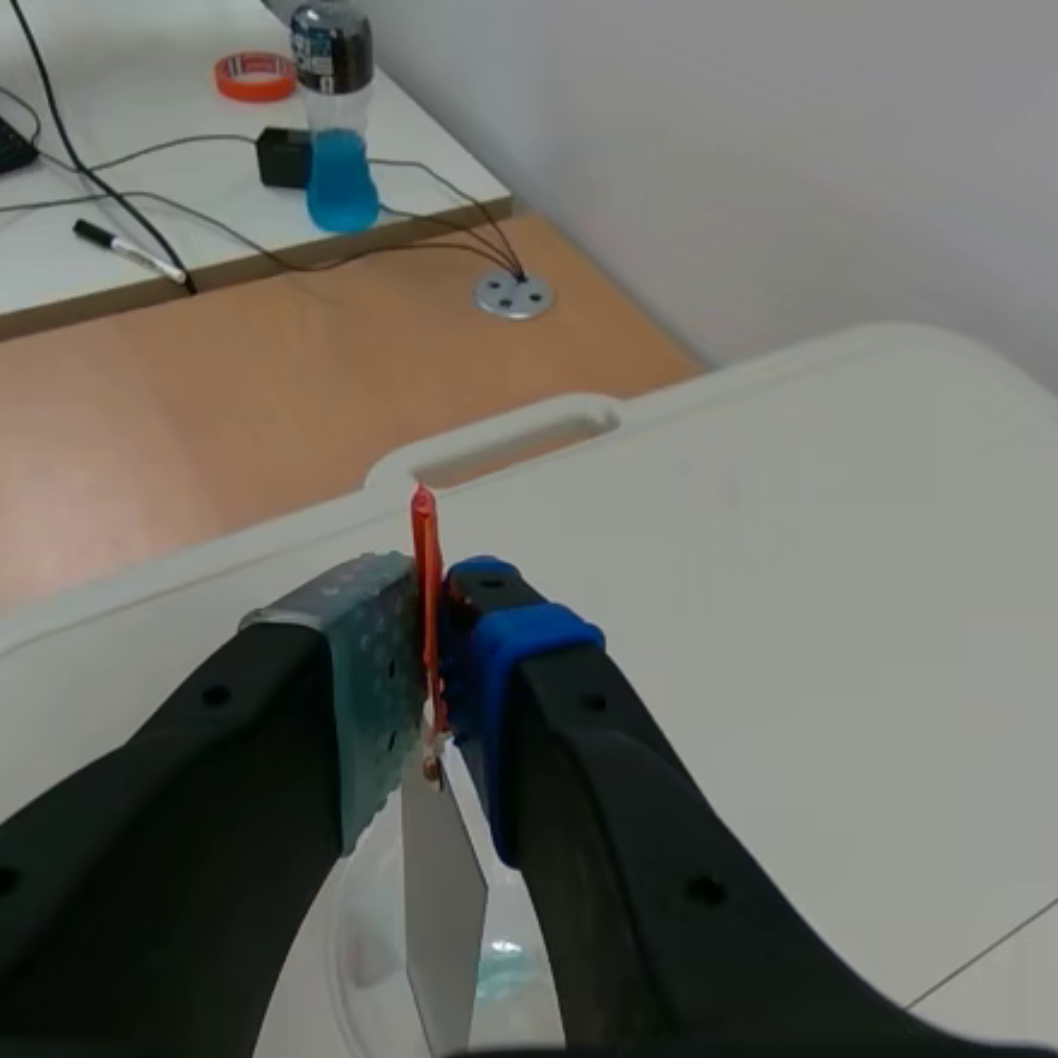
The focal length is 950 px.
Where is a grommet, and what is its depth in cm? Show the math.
Pixel: (510, 294)
Endpoints: (474, 294), (551, 294)
Size in the image = 551 − 474 = 77 px
Real size ≈ 7.3 cm
Depth = focal length × real size / size in the image = 950 × 7.3 / 77 = 90.1 cm
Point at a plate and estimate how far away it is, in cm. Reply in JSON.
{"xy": [373, 955], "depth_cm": 29.1}
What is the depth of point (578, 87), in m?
0.846
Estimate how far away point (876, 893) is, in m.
0.319
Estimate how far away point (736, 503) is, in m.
0.426
